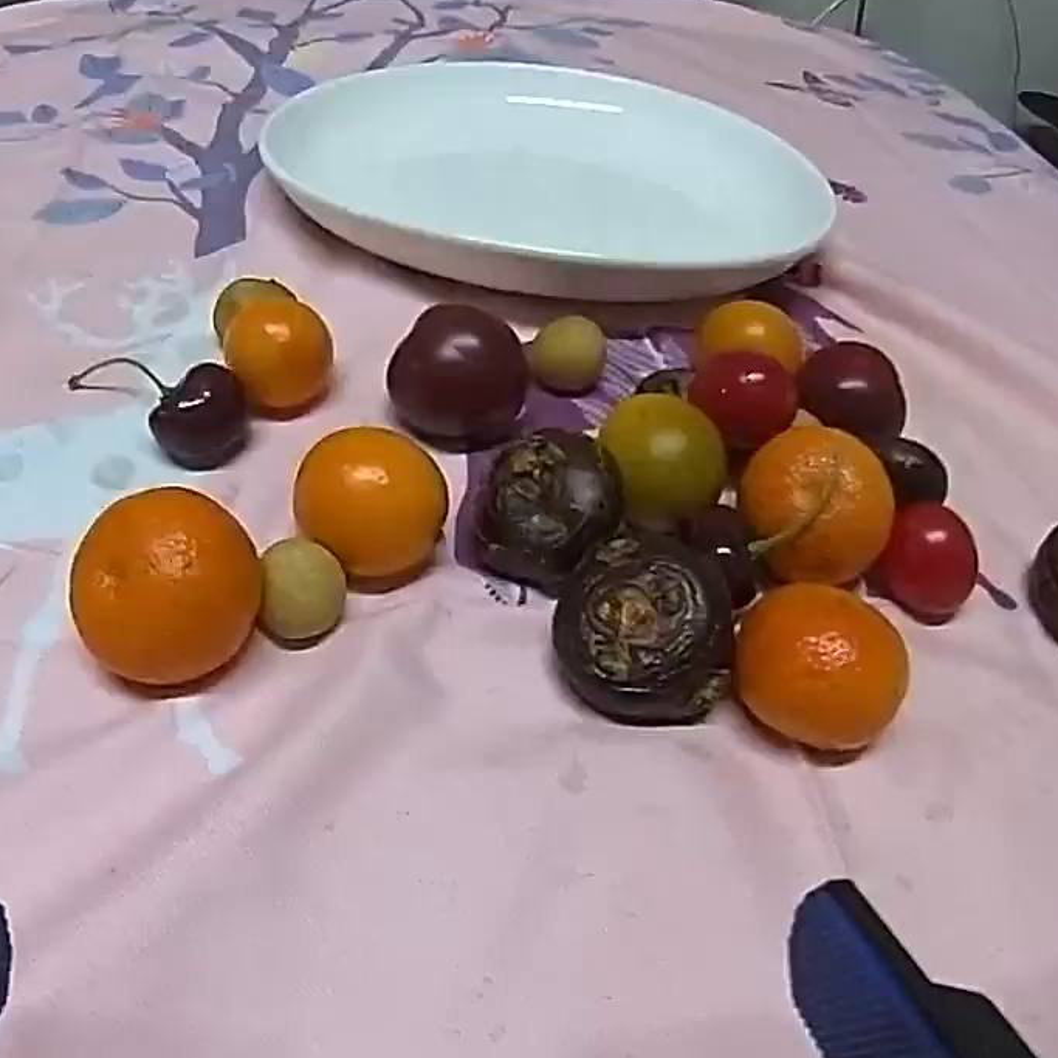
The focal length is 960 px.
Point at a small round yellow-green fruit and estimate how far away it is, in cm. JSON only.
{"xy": [301, 577], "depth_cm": 22.7}
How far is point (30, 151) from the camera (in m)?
0.441
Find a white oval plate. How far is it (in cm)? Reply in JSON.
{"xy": [516, 177], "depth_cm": 41.6}
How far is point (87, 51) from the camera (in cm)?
54.4
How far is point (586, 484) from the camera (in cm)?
23.8
